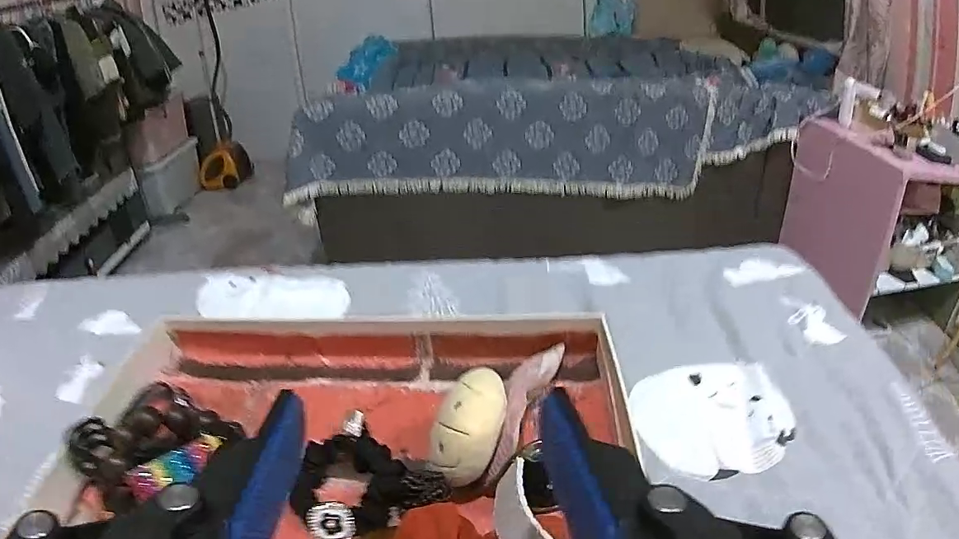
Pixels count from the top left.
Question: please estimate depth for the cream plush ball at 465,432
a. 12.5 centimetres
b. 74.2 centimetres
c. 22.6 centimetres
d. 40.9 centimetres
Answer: c.

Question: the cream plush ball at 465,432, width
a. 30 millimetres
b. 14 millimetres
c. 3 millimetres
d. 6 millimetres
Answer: a.

